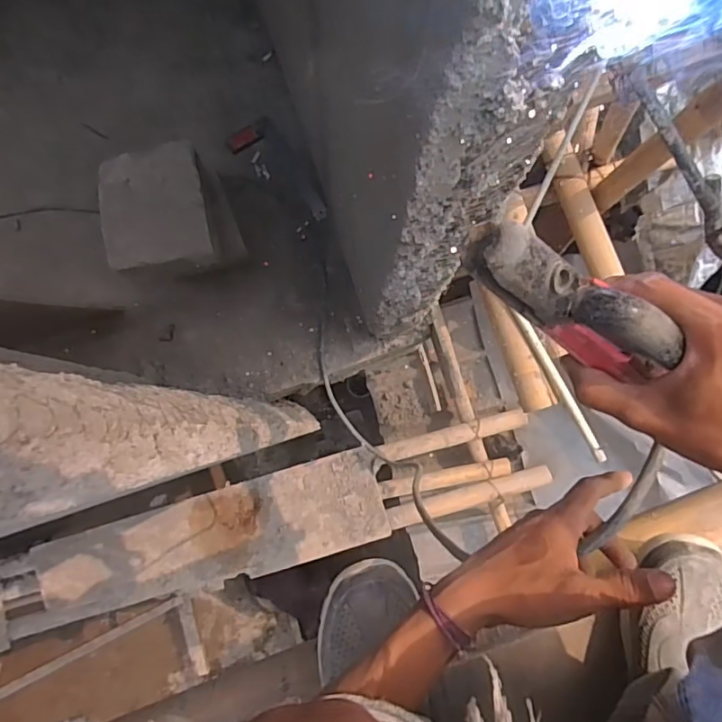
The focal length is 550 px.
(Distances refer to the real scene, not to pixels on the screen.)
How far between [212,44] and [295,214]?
515 mm

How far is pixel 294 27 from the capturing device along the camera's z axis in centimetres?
115.4

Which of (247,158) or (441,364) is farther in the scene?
(441,364)

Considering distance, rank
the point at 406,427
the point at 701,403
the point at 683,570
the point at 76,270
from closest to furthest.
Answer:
the point at 701,403, the point at 683,570, the point at 76,270, the point at 406,427

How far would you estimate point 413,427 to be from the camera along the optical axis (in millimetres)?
2854

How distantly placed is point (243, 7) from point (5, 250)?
858 mm

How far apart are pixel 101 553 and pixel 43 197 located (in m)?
1.671

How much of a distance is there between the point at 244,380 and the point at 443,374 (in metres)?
1.489

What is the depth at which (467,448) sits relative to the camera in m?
2.604

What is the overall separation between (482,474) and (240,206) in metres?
1.718

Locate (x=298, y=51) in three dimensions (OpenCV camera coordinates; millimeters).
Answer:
(-134, -662, 1178)

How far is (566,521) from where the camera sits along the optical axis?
0.378m

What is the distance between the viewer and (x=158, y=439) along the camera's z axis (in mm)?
294

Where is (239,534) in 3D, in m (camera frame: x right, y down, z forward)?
(-0.540, 0.773, 2.456)

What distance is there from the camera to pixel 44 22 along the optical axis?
1.382 m

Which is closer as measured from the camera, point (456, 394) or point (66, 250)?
point (66, 250)

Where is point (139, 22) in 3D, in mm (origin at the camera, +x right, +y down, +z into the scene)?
(-566, -863, 1404)

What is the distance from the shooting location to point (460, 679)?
1.636 ft

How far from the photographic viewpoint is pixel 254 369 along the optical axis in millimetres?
1358

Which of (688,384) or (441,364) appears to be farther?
(441,364)

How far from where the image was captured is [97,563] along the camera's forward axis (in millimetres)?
2437

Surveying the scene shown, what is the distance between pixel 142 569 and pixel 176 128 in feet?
6.151

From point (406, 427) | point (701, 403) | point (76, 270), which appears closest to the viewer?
point (701, 403)
